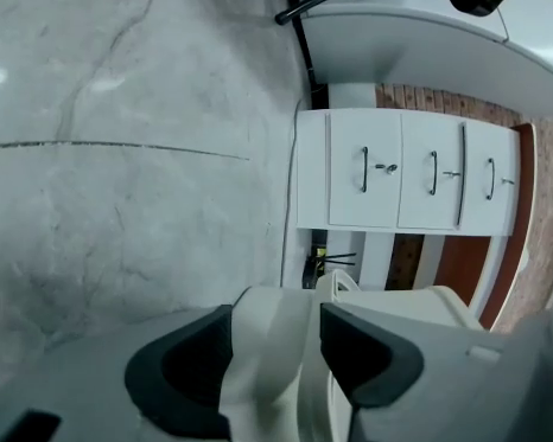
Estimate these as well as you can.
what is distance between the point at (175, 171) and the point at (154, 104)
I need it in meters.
0.038 m.
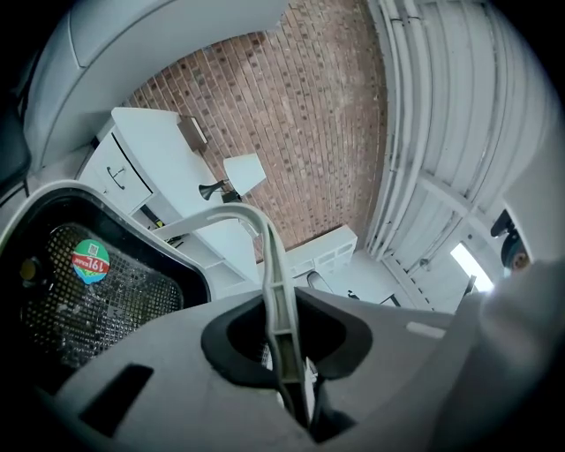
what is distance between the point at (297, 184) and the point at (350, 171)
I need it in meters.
0.642 m.
